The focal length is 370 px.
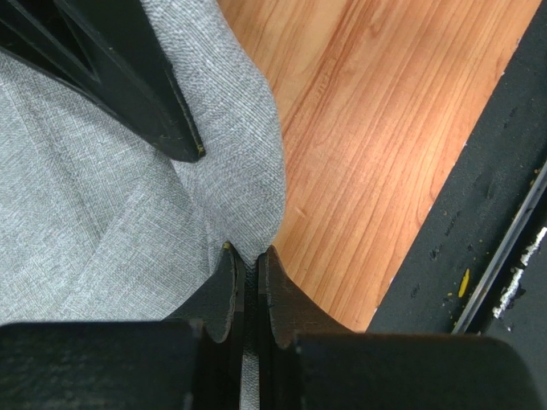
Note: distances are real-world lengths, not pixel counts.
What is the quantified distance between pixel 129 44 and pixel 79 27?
1.4 cm

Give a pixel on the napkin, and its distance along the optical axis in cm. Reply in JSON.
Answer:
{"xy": [14, 197], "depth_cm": 16.1}

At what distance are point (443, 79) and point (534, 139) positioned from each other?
0.172 feet

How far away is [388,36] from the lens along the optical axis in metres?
0.156

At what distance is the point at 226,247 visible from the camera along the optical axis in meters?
0.133

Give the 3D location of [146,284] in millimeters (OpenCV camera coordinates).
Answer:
(-56, 35, 158)

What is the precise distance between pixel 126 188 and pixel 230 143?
67mm

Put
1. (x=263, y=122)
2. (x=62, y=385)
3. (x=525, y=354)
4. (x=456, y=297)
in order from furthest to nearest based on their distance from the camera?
1. (x=456, y=297)
2. (x=525, y=354)
3. (x=263, y=122)
4. (x=62, y=385)

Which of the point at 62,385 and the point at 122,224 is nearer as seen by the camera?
the point at 62,385

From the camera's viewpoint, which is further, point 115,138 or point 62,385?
point 115,138

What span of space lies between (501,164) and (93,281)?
0.188m

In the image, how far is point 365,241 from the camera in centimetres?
15.6

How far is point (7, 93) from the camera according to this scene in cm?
15.8

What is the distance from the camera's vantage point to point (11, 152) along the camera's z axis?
0.526 ft

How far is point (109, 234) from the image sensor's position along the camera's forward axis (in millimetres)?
159

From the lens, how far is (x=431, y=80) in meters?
0.154

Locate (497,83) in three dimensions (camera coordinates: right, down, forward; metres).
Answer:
(0.089, -0.049, 0.152)

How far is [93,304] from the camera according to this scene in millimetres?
160

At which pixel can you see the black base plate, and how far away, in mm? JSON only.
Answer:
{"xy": [485, 213], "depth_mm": 168}
